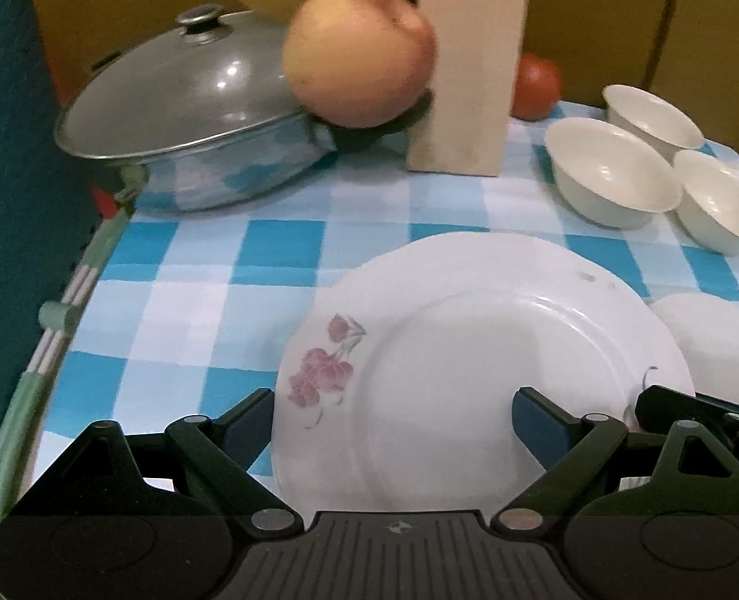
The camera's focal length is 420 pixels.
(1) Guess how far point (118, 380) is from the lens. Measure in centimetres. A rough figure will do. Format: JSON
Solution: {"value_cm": 22}
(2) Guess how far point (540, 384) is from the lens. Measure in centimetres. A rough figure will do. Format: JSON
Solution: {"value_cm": 16}
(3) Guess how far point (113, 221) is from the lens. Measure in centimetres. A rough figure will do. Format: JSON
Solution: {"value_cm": 69}
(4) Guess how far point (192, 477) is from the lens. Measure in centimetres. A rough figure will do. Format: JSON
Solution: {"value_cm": 8}
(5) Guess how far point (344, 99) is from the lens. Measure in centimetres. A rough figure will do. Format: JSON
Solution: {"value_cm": 19}
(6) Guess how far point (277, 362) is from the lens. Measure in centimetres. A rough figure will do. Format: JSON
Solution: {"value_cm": 22}
